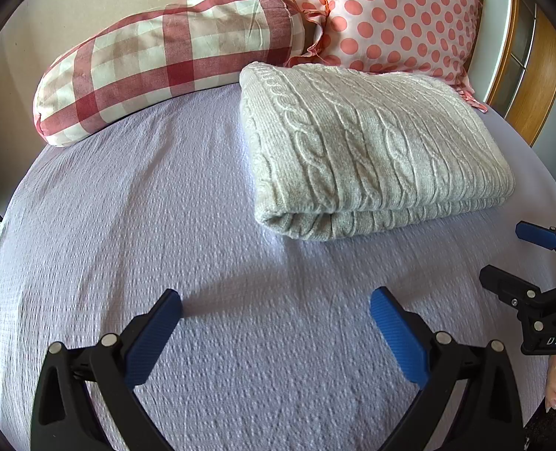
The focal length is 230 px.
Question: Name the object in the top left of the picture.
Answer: It is a red and white checked pillow.

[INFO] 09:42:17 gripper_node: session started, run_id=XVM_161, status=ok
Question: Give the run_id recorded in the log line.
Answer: The run_id is XVM_161.

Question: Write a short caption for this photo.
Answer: Folded knit on a bed

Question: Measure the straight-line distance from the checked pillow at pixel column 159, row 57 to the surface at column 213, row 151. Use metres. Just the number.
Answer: 0.166

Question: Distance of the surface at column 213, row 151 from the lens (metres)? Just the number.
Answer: 0.179

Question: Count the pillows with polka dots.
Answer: There is one polka-dot pillow.

